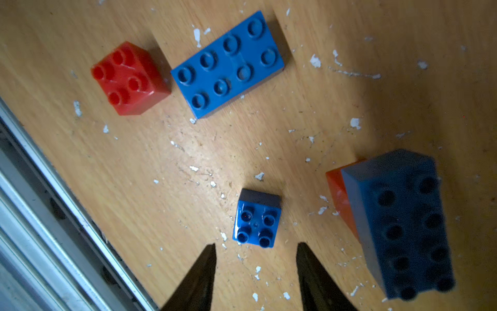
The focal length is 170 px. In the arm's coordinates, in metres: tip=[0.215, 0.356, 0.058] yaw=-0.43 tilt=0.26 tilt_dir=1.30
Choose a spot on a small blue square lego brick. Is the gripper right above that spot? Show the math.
Small blue square lego brick: pixel (259, 210)
Spot straight below the gripper: (254, 219)
Gap right in the image ≈ 0.003 m
Gap up in the image ≈ 0.007 m
Image right, in the arm's axes = (cos(yaw), sin(yaw)) = (cos(-0.43), sin(-0.43)) = (0.909, -0.417)
Image up, in the arm's axes = (-sin(yaw), cos(yaw)) = (0.417, 0.909)
Move = gap right × image right + gap up × image up = 0.003 × (0.909, -0.417) + 0.007 × (0.417, 0.909) = (0.006, 0.005) m
Goal = tip + move = (0.215, 0.356) + (0.006, 0.005) = (0.221, 0.361) m
Length of the move = √(0.006² + 0.005²) = 0.008 m
Lined up (within 0.02 m)? 0.008 < 0.02, so yes
